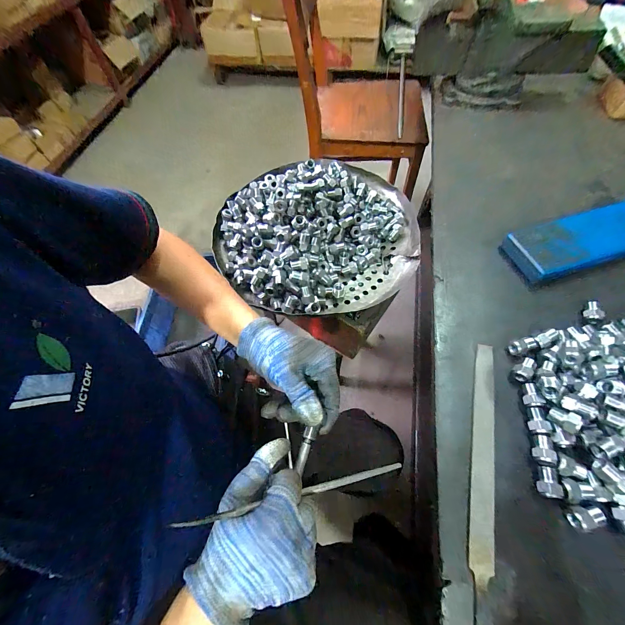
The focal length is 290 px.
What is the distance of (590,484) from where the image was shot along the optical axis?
1.004 feet

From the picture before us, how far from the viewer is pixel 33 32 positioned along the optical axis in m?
1.472

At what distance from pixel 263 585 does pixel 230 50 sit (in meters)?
2.935

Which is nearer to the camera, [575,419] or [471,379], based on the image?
[575,419]

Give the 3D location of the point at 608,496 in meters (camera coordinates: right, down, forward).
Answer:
(0.306, 0.191, 0.297)

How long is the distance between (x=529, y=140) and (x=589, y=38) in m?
0.250

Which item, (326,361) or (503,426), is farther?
(503,426)

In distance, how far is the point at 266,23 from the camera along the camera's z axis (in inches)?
79.10

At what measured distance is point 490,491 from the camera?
0.319 metres

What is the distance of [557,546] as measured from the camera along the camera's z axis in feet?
0.944

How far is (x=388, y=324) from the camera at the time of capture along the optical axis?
1084 millimetres

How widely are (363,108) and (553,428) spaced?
3.491ft

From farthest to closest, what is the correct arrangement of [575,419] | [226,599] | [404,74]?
[404,74]
[575,419]
[226,599]

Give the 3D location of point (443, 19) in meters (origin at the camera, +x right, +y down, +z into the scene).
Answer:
(0.288, -0.646, 0.631)

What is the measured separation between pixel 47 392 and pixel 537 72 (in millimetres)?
1054

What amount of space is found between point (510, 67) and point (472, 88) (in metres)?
0.087

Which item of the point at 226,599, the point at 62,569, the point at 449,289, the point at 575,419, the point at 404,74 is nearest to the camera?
the point at 62,569

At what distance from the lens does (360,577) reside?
14.98 inches

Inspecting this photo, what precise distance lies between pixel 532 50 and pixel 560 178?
326 millimetres

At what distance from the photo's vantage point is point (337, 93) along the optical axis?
1.019 meters

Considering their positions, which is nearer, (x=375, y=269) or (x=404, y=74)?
(x=375, y=269)

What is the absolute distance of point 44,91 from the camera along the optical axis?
166.6 cm

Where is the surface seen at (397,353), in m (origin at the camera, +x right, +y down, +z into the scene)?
(0.302, 0.146, 1.023)
